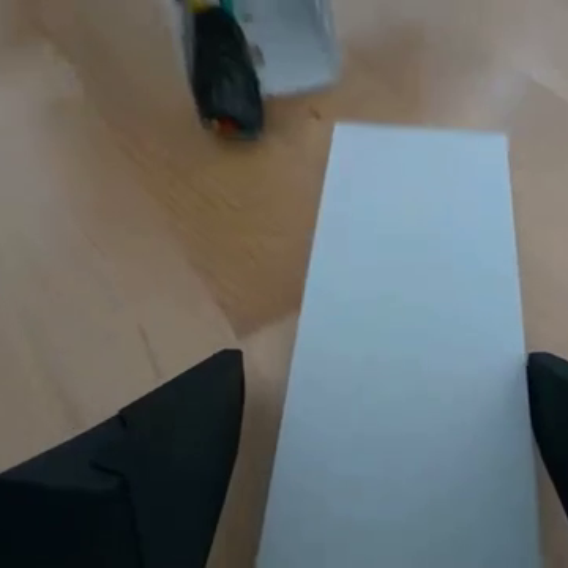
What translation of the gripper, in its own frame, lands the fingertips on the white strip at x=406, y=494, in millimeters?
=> 4 right, 15 down and 19 back
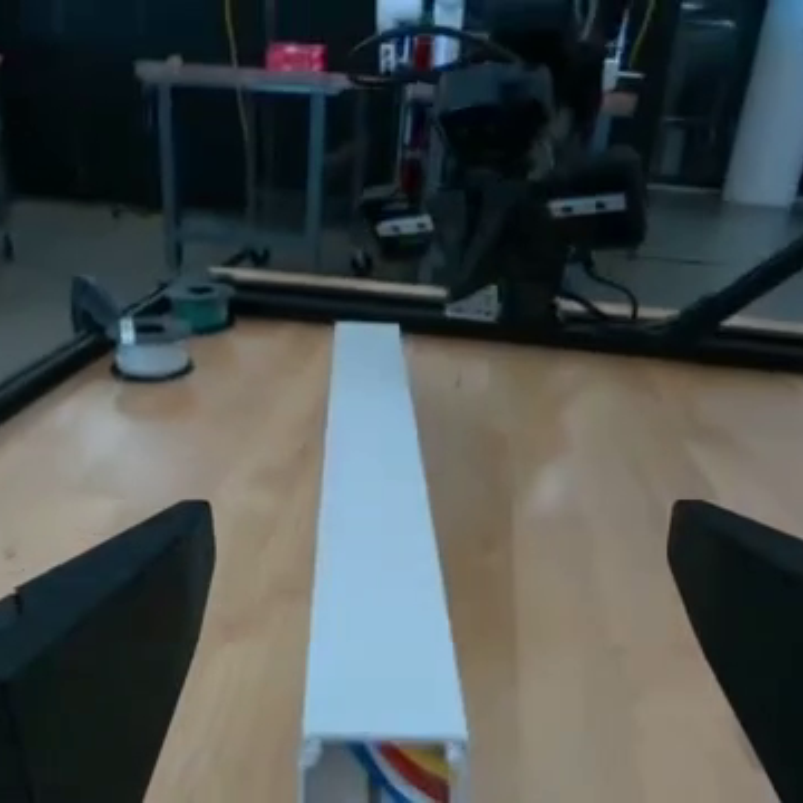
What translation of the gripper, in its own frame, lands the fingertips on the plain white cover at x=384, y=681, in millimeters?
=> 11 left, 108 down and 94 forward
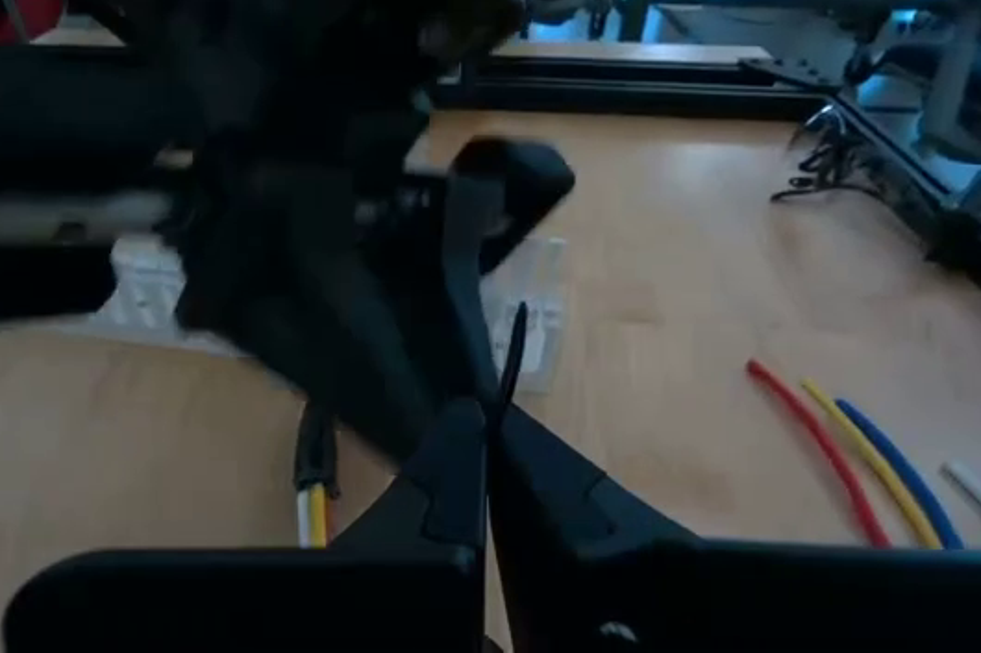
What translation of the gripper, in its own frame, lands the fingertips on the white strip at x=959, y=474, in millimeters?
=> 195 right, 79 down and 98 forward
